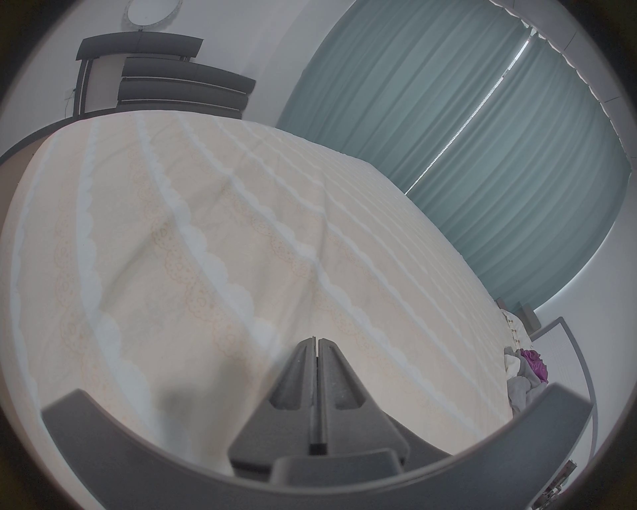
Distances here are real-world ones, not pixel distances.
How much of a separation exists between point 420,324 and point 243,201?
0.259 meters

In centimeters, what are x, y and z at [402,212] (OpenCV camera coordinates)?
(29.2, -14.4, 54.5)

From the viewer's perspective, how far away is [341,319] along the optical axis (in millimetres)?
138

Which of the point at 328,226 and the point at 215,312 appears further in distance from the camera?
the point at 328,226

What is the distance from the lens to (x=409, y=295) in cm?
22.3

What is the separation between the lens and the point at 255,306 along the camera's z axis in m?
0.107

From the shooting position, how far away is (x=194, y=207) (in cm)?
12.7

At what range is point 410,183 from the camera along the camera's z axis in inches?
50.15

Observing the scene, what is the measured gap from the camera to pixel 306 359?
75mm

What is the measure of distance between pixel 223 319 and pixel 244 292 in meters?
0.023

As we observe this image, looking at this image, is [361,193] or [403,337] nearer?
[403,337]

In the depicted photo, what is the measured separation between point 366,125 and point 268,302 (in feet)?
5.846

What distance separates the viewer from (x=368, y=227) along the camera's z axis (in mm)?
287

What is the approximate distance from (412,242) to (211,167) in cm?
41.6

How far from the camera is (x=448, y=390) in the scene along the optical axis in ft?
0.472

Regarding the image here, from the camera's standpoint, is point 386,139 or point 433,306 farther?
point 386,139

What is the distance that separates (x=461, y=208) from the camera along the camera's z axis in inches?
42.65

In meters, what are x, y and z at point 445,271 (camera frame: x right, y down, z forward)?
(0.356, 0.046, 0.411)

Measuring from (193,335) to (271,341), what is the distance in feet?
0.151

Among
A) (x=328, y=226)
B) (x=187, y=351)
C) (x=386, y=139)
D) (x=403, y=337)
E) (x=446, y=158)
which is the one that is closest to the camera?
(x=187, y=351)

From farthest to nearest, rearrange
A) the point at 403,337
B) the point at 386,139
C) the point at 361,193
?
the point at 386,139
the point at 361,193
the point at 403,337

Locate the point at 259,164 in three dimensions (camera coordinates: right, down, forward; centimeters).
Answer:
(-8.9, -14.0, 24.0)

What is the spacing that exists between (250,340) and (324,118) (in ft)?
6.758
